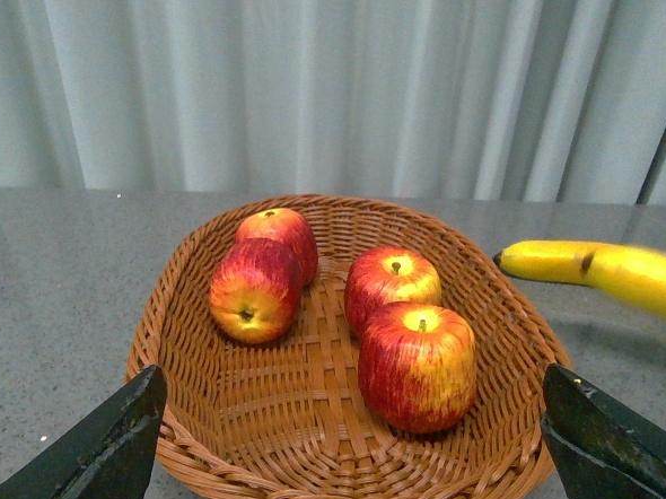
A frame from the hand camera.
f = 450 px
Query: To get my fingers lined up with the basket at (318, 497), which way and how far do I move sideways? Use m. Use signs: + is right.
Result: -0.004
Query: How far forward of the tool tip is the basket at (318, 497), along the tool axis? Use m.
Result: 0.022
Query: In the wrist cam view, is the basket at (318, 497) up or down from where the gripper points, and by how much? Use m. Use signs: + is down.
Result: 0.079
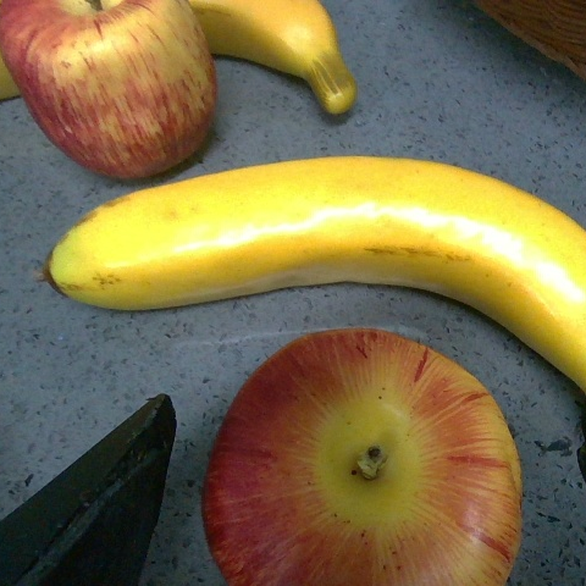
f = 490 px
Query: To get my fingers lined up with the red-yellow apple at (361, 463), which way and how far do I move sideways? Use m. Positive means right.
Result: -0.002
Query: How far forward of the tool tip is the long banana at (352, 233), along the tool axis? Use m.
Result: 0.059
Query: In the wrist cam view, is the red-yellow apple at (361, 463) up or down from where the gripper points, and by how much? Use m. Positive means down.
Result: 0.003
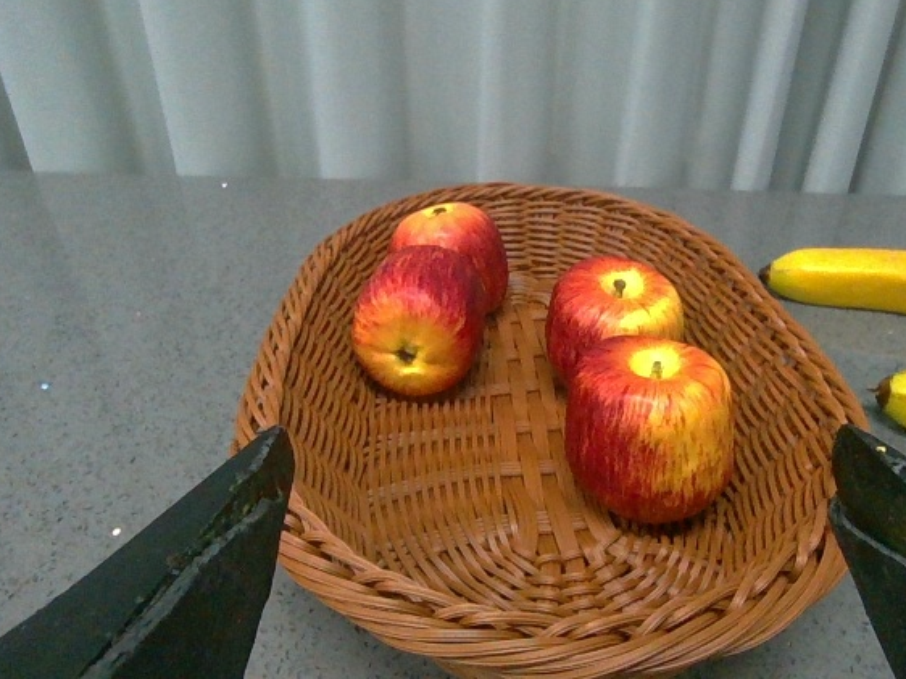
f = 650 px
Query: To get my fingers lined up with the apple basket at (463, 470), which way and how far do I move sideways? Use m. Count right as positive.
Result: -0.023
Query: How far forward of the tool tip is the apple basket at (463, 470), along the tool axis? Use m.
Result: 0.135
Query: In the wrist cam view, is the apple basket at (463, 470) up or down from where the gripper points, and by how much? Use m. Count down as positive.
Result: 0.140
